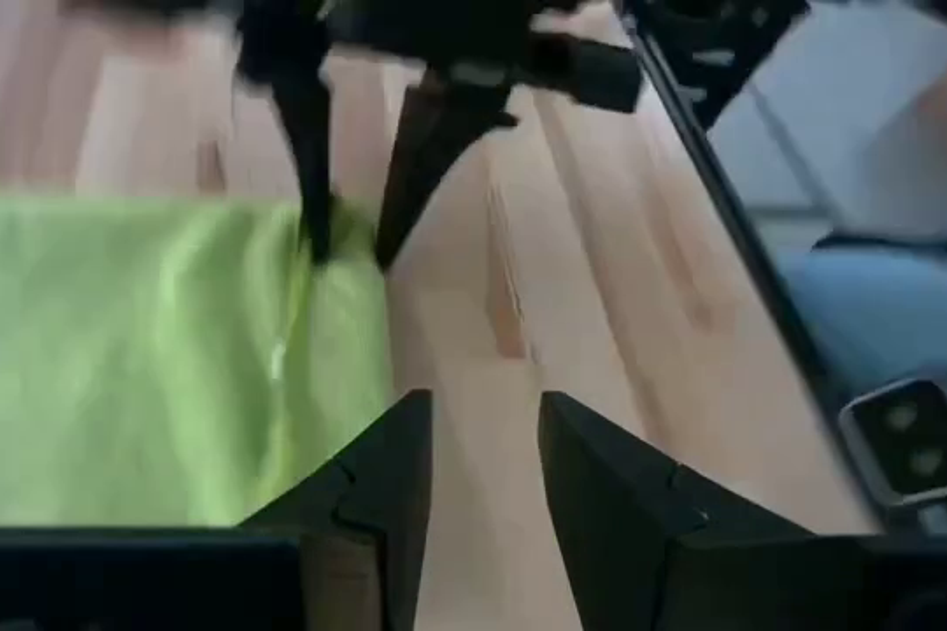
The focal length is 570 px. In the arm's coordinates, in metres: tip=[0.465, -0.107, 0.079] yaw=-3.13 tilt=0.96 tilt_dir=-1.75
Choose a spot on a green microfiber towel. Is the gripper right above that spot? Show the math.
Green microfiber towel: at (134, 368)
Where the gripper would land: (402, 534)
Error right in the picture ≈ -0.094 m
Error up in the picture ≈ 0.047 m
Picture right, in the arm's axes = (cos(yaw), sin(yaw)) = (cos(-3.13), sin(-3.13)) = (-1.000, -0.012)
Picture up, in the arm's axes = (-sin(yaw), cos(yaw)) = (0.012, -1.000)
Move = error right × picture right + error up × picture up = -0.094 × (-1.000, -0.012) + 0.047 × (0.012, -1.000) = (0.095, -0.046) m
Goal = tip + move = (0.465, -0.107) + (0.095, -0.046) = (0.560, -0.153) m
Length of the move = √(0.095² + (-0.046)²) = 0.106 m
Lined up (within 0.02 m)? 0.106 ≥ 0.02, so no
